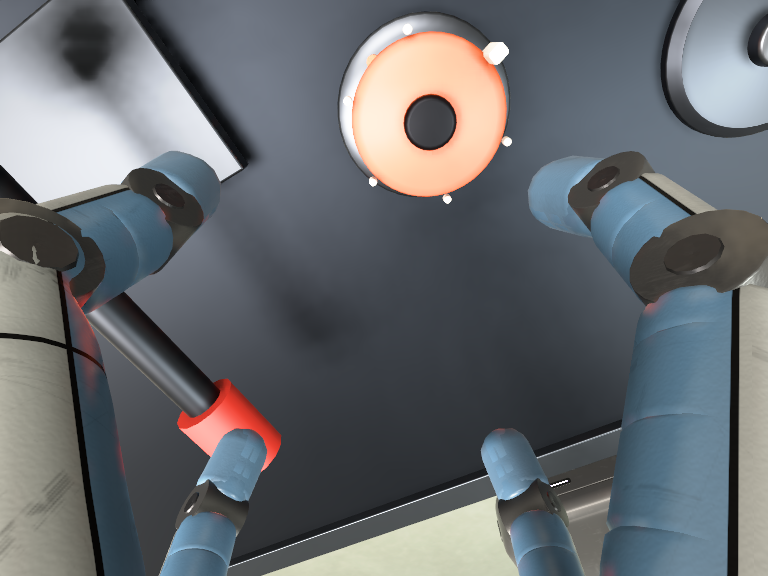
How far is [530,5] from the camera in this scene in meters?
0.284

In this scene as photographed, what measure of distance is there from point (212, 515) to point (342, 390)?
1.024 ft

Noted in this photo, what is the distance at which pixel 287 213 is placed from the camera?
35.1 centimetres

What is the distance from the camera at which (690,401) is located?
48 millimetres

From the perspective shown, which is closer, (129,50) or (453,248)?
(129,50)

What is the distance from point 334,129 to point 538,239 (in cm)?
18.8

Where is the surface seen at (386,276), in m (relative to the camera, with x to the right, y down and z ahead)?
(0.002, -0.010, 0.379)

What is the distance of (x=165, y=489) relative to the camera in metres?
0.515

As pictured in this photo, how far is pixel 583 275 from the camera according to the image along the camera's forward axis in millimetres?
380

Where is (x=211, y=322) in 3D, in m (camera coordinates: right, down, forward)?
(-0.160, 0.032, 0.401)

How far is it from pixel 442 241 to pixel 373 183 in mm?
103

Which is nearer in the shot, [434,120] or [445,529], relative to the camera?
[434,120]

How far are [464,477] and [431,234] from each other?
0.307m

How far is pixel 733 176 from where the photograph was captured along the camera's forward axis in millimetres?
339

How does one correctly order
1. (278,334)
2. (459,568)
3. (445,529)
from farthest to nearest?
(459,568)
(445,529)
(278,334)

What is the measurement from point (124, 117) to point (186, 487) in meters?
0.419

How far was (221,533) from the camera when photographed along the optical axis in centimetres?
13.0

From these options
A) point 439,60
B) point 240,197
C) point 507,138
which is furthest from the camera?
point 240,197

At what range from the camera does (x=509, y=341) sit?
1.359ft

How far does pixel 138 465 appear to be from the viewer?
0.495m

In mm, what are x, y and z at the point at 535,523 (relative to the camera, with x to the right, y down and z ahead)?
(46, 71, 131)

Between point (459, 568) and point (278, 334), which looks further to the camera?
point (459, 568)

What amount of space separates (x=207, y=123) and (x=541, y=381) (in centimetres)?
37.6
